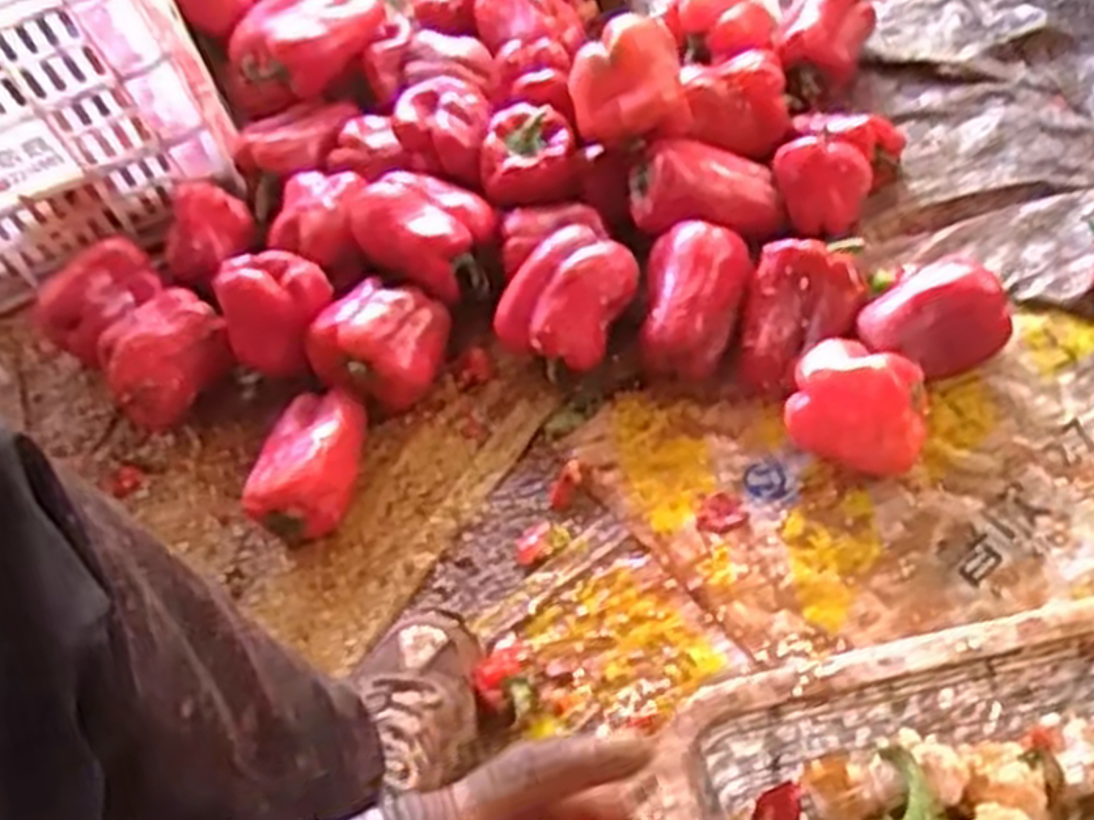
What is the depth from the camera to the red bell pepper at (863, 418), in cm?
89.1
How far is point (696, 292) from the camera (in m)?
0.918
